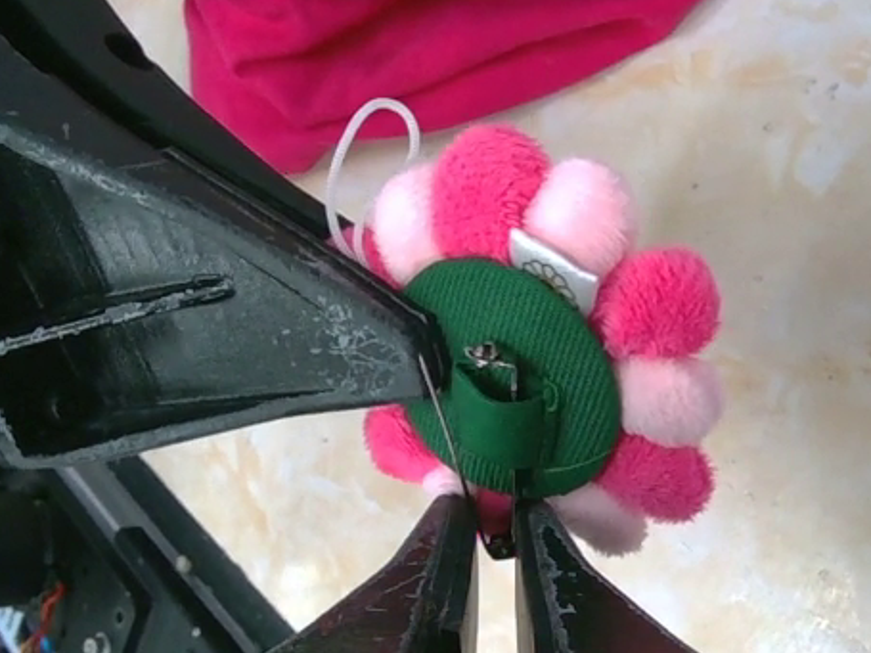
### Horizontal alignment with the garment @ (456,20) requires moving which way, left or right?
Going by the photo, left.

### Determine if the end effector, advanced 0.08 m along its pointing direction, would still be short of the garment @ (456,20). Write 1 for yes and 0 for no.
1

